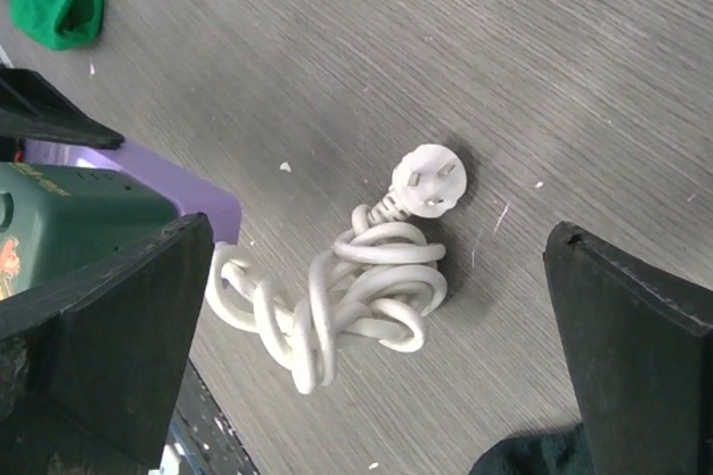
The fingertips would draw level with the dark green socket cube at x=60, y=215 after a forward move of 4.6 cm.
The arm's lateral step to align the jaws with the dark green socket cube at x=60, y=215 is 12.4 cm left.
